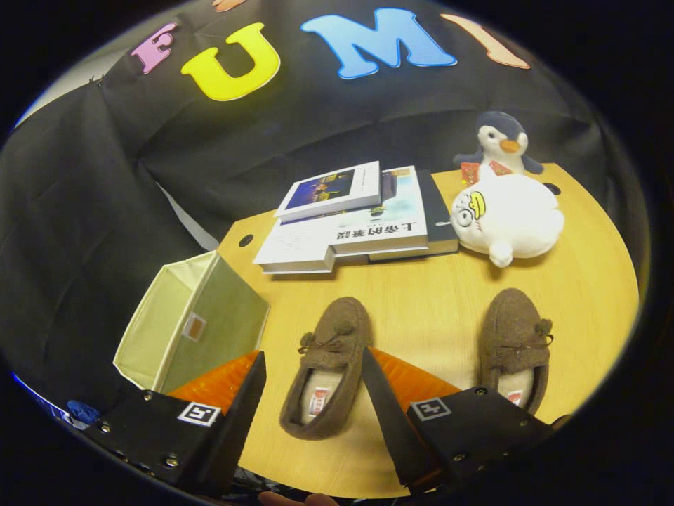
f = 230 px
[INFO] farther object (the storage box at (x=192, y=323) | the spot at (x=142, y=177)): The spot at (x=142, y=177).
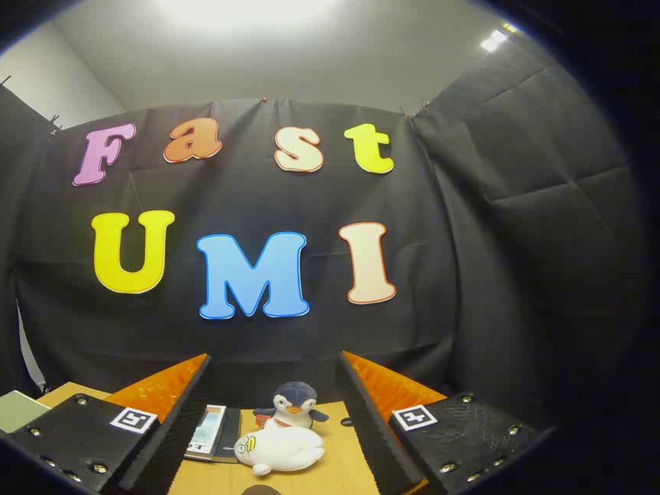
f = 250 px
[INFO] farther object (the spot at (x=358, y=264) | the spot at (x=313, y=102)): The spot at (x=313, y=102).
